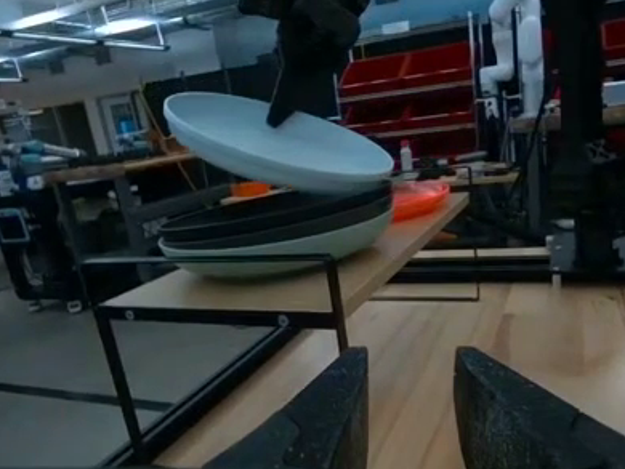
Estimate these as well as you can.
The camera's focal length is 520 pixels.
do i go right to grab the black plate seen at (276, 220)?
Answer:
No
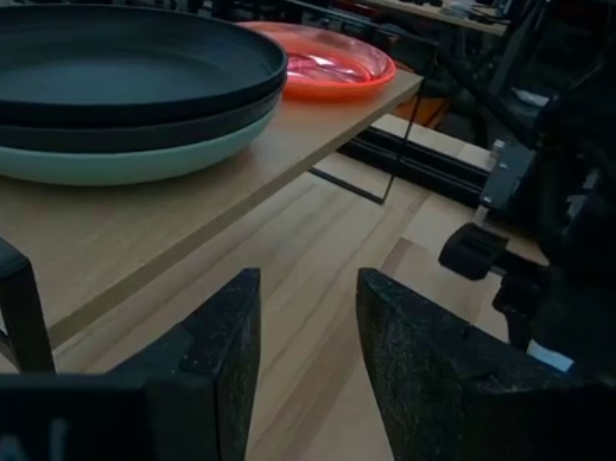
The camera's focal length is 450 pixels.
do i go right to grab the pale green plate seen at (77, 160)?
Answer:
No
